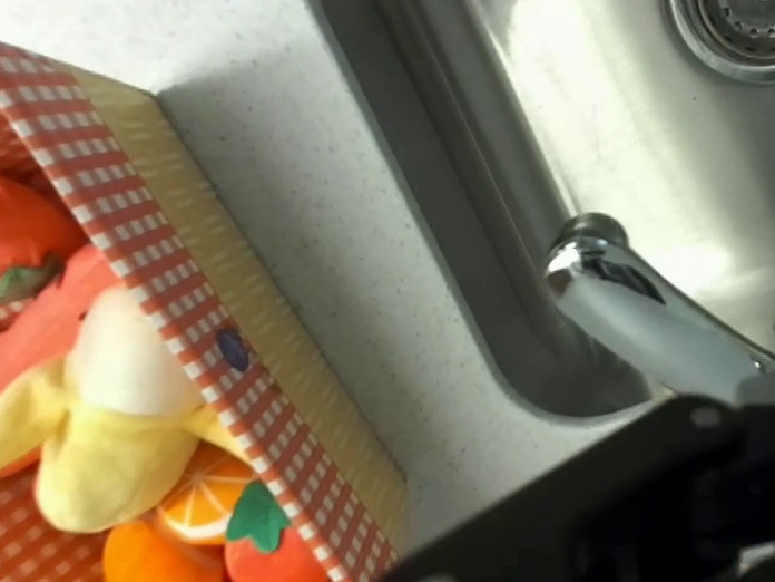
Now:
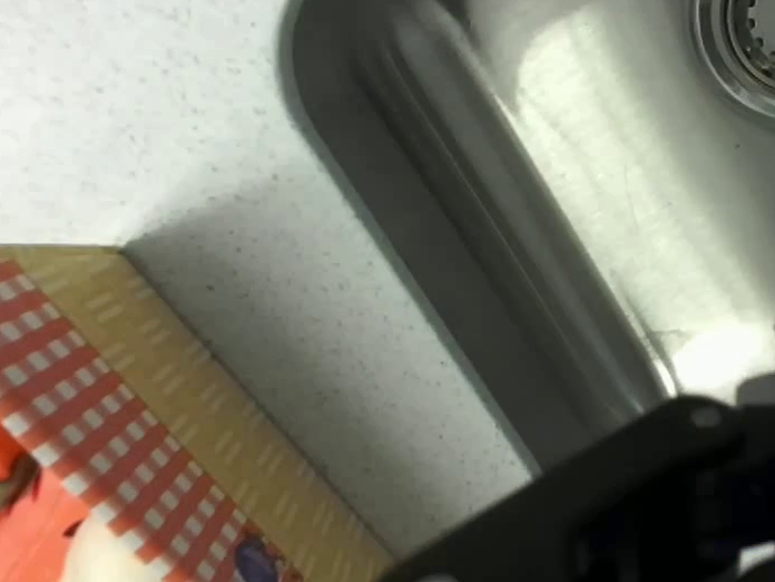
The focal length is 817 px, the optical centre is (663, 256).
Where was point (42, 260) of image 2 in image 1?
[93, 82]
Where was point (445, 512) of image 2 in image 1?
[395, 361]
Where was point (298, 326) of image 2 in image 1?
[292, 179]
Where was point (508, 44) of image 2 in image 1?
out of view
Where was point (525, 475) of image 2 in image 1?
[466, 334]
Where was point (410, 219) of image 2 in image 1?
[398, 112]
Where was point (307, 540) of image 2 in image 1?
[276, 350]
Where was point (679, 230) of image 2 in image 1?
[637, 168]
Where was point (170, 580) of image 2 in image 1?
[164, 331]
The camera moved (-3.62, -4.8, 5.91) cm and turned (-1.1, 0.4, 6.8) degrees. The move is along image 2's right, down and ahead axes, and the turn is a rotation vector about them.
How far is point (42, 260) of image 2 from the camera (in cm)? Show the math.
Same point in image 1: (93, 82)
Lens distortion: small
Corrected for the turn = (93, 82) rotated by (1.1, -0.4, -6.8) degrees = (65, 134)
Parallax in y = 134 - 260 = -126 px
Pixels from centre = 134 - 256 = -122 px
Depth = (focal length * move down - pixels from centre * move ahead) / parallax = (817 * (-4.8) - (-122) * 5.91) / (-126) = (-3921.6 - (-721.02)) / (-126) = -3200.58 / (-126) = 25.4 cm
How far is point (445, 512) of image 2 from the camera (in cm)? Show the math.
Same point in image 1: (395, 361)
Lens distortion: small
Corrected for the turn = (395, 361) rotated by (1.1, -0.4, -6.8) degrees = (403, 377)
Parallax in y = 377 - 512 = -135 px
Pixels from centre = 377 - 256 = 121 px
Depth = (focal length * move down - pixels from centre * move ahead) / parallax = (817 * (-4.8) - 121 * 5.91) / (-135) = (-3921.6 - 715.11) / (-135) = -4636.71 / (-135) = 34.3 cm
